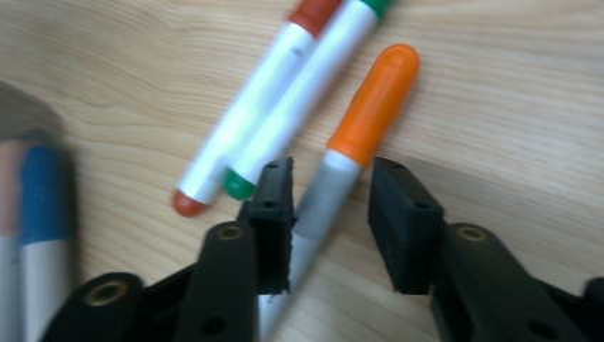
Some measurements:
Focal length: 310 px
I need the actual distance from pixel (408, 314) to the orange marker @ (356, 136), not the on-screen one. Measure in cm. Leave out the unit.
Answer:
6.5
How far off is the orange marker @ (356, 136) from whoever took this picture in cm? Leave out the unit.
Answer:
11.1
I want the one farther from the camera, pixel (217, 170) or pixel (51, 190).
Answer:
pixel (51, 190)
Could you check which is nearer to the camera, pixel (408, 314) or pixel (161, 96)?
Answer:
pixel (408, 314)
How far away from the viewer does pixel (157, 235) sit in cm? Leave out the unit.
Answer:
14.0
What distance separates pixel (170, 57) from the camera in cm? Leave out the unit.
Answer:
15.7
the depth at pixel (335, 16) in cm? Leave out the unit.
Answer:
12.1
